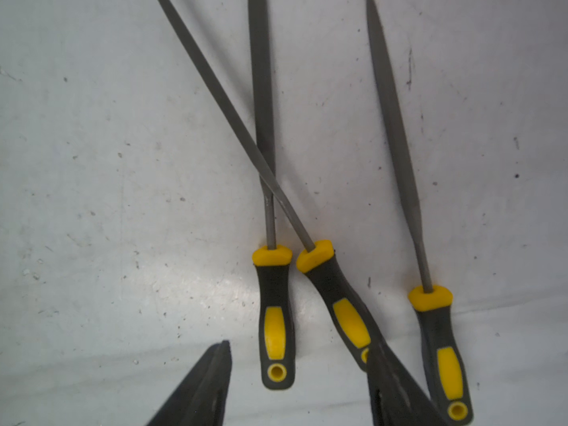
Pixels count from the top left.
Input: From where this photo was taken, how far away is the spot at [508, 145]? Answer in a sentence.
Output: The spot at [508, 145] has a depth from the camera of 107 millimeters.
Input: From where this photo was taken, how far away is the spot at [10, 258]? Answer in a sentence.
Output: The spot at [10, 258] has a depth from the camera of 137 millimeters.
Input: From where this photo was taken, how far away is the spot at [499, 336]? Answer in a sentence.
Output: The spot at [499, 336] has a depth from the camera of 124 millimeters.
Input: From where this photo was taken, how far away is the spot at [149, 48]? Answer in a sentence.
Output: The spot at [149, 48] has a depth from the camera of 112 millimeters.
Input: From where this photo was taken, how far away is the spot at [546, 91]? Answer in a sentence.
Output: The spot at [546, 91] has a depth from the camera of 101 millimeters.
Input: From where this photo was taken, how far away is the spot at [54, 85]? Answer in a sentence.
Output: The spot at [54, 85] has a depth from the camera of 118 millimeters.
